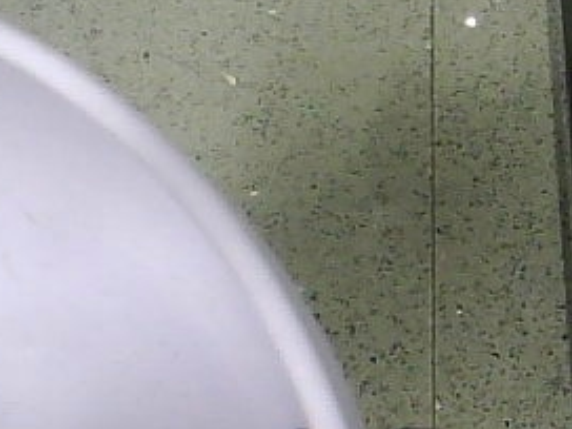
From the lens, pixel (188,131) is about forty-seven centimetres away.
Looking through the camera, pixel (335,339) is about forty-one centimetres away.
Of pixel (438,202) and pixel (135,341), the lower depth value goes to pixel (135,341).
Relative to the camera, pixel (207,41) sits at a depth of forty-nine centimetres.
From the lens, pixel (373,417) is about thirty-nine centimetres away.
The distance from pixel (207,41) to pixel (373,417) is twenty centimetres.
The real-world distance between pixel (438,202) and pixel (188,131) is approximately twelve centimetres.
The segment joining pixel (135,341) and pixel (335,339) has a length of twenty-seven centimetres.
